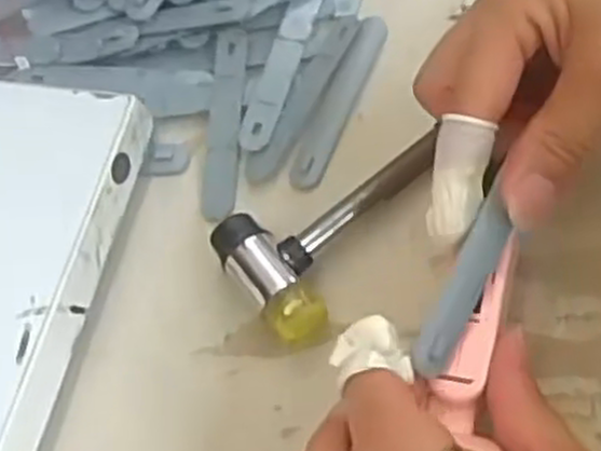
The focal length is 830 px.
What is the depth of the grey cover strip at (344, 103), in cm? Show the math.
Opposite edges: (379, 18), (296, 189)
Actual size ≈ 9.0 cm
Size in the image = sqrt((379 - 296)^2 + (189 - 18)^2) = 190 px
Depth = focal length * actual size / size in the image = 830 * 9.0 / 190 = 39.3 cm
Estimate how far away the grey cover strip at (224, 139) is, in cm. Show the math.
Opposite edges: (233, 28), (216, 223)
Actual size ≈ 9.2 cm
Size in the image = sqrt((233 - 216)^2 + (223 - 28)^2) = 196 px
Depth = focal length * actual size / size in the image = 830 * 9.2 / 196 = 39.0 cm
